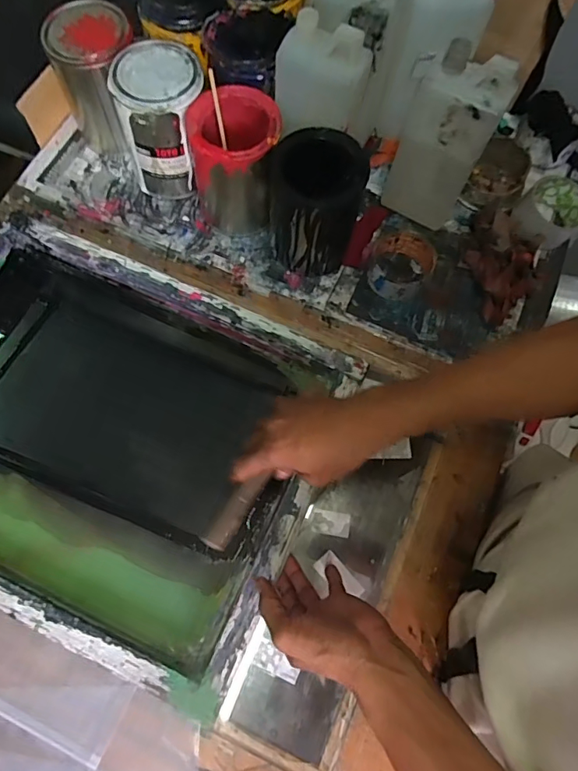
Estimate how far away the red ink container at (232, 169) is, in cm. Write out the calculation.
Edge pixels: (232, 85), (232, 235)
Actual size ≈ 19.2 cm
Apparent size = 235 - 85 = 150 px
Focal length ≈ 480 px
Distance from the camera = focal length * actual size / apparent size = 480 * 19.2 / 150 = 61.4 cm
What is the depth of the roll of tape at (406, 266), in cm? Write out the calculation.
Edge pixels: (367, 266), (435, 266)
Actual size ≈ 8.9 cm
Apparent size = 435 - 367 = 68 px
Distance from the camera = focal length * actual size / apparent size = 480 * 8.9 / 68 = 62.8 cm
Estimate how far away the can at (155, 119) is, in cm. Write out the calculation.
Edge pixels: (163, 40), (147, 194)
Actual size ≈ 20.2 cm
Apparent size = sqrt((163 - 147)^2 + (194 - 40)^2) = 155 px
Distance from the camera = focal length * actual size / apparent size = 480 * 20.2 / 155 = 62.6 cm
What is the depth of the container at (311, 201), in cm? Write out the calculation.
Edge pixels: (317, 127), (317, 277)
Actual size ≈ 18.7 cm
Apparent size = 277 - 127 = 150 px
Distance from the camera = focal length * actual size / apparent size = 480 * 18.7 / 150 = 59.8 cm
